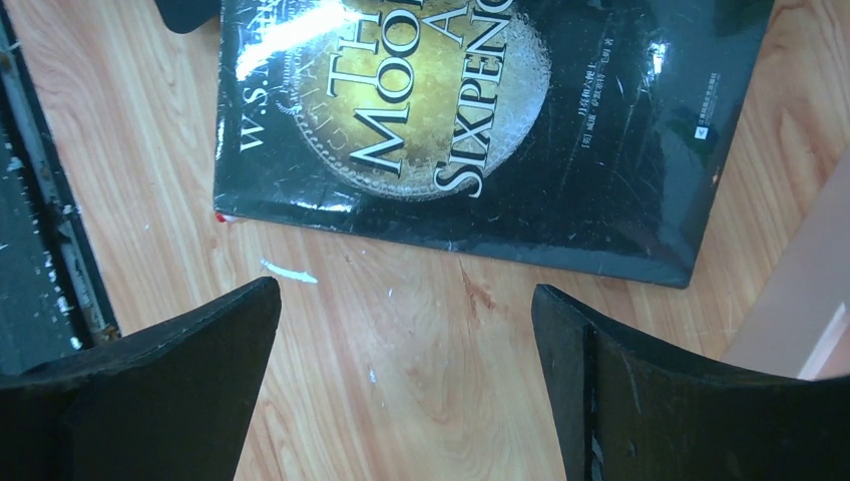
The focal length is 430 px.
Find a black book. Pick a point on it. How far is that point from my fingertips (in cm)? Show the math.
Where the fingertips would meet: at (403, 290), depth ≈ 14.9 cm
Black book: at (505, 129), depth ≈ 17.8 cm
Forward = object depth - fingertip depth = 17.8 - 14.9 = 2.9 cm
Right of the fingertips ≈ 4.1 cm
Down from the fingertips ≈ -6.3 cm
Distance = sqrt(forward^2 + right^2 + down^2) = sqrt(2.9^2 + 4.1^2 + (-6.3)^2) = 8.1 cm
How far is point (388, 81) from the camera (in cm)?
17.8
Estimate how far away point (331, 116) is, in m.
0.18
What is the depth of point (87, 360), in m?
0.08
